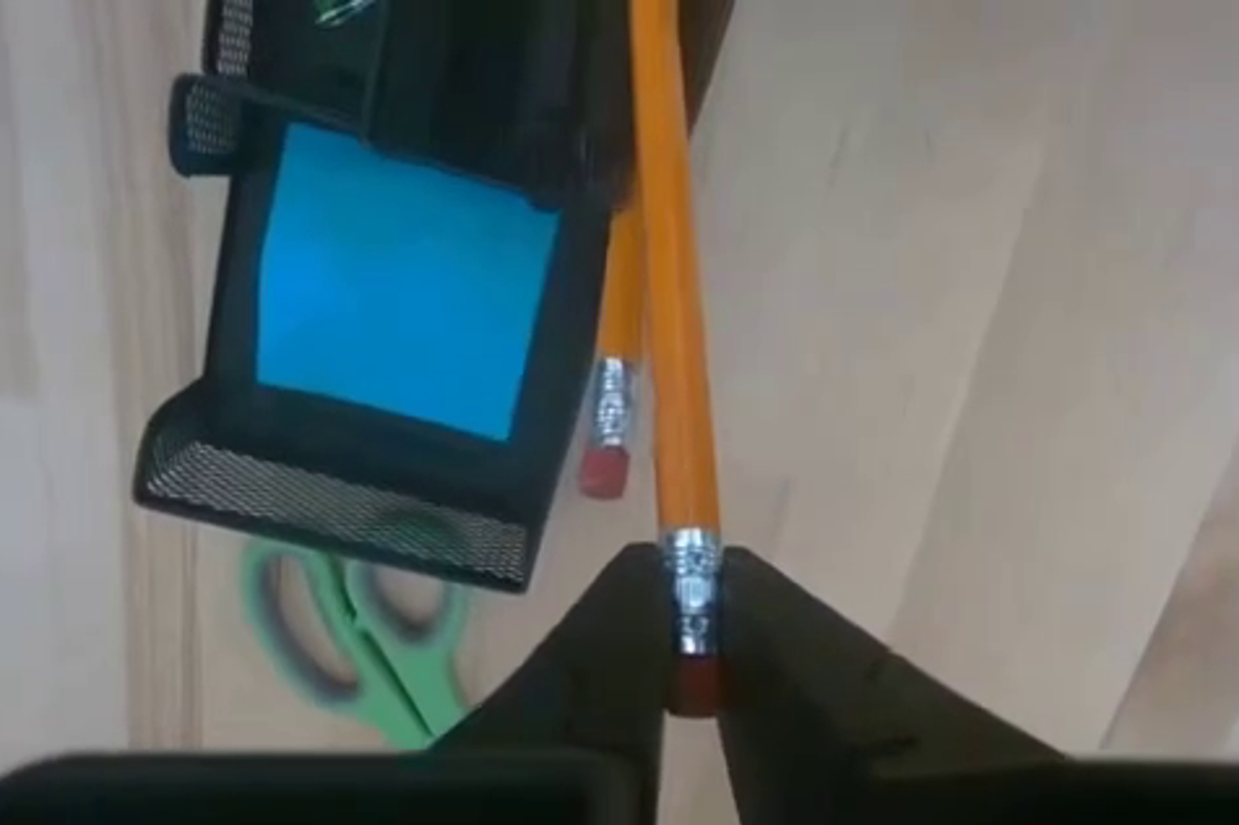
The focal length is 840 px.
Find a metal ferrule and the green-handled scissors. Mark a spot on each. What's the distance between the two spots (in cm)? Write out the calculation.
Metal ferrule: at (701, 542), depth ~ 10.2 cm
Green-handled scissors: at (402, 693), depth ~ 29.2 cm
Offset in the image plane ~ 10.8 cm
Depth offset = 29.2 - 10.2 = 19.0 cm
Straight-line distance = sqrt(offset in the image plane**2 + depth offset**2) = sqrt(10.8**2 + 19.0**2) = 21.9 cm
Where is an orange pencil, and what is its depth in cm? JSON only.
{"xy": [701, 698], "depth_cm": 9.4}
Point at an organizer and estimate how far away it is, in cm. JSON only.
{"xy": [459, 94], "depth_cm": 20.9}
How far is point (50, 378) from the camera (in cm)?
25.3
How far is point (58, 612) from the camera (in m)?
0.281
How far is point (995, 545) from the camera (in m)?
0.280
